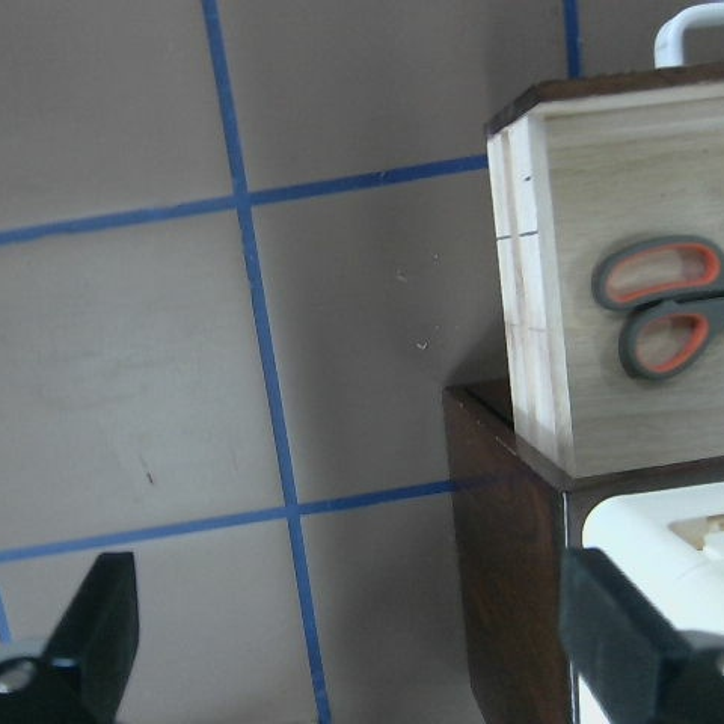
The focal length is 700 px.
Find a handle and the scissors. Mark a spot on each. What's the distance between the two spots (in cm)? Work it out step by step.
Handle: at (664, 338), depth ≈ 39.8 cm
Scissors: at (684, 290), depth ≈ 38.6 cm
Difference across the image ≈ 2.7 cm
Depth difference = 39.8 − 38.6 = 1.2 cm
Distance = √(difference across the image² + depth difference²) = √(2.7² + 1.2²) = 3.0 cm
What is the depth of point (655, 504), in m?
0.33
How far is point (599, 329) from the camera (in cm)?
40.2
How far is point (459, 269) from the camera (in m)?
0.51
